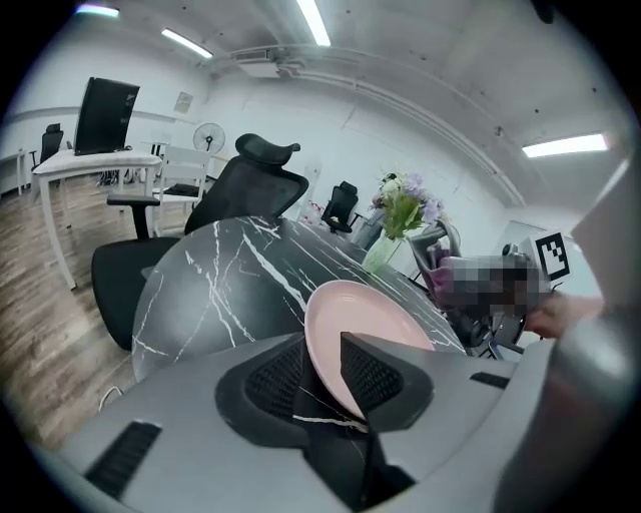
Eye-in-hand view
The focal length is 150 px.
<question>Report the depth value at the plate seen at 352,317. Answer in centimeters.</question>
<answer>The plate seen at 352,317 sits about 25.7 centimeters away.</answer>
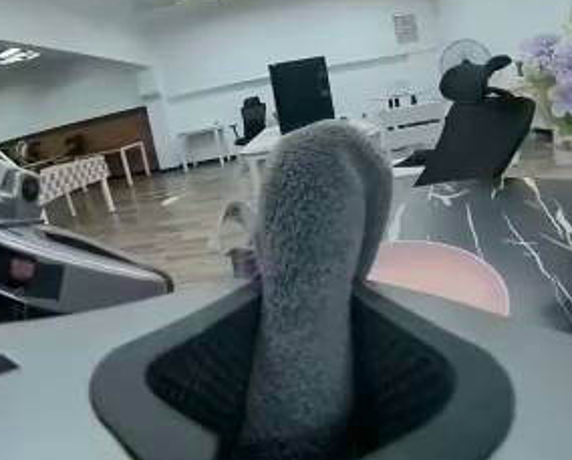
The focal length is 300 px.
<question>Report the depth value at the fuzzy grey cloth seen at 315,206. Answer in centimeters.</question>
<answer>The fuzzy grey cloth seen at 315,206 sits about 9.7 centimeters away.</answer>
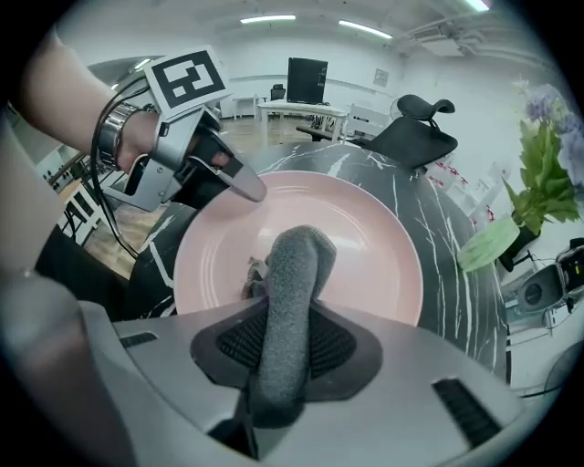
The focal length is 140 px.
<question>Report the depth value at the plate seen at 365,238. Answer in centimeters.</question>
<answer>The plate seen at 365,238 sits about 16.9 centimeters away.</answer>
